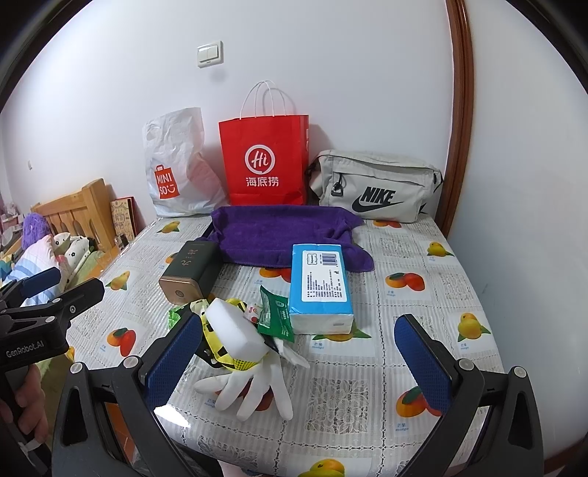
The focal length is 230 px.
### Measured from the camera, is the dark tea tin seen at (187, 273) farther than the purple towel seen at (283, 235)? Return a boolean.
False

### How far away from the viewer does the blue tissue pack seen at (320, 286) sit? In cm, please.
That's 32.8 cm.

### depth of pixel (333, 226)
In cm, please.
Looks like 55.5 cm.

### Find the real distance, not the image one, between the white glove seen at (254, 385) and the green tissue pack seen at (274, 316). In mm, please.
Just about 105 mm.

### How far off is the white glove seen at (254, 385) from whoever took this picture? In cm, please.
Approximately 24.1 cm.

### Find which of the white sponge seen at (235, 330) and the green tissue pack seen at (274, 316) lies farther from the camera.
The green tissue pack.

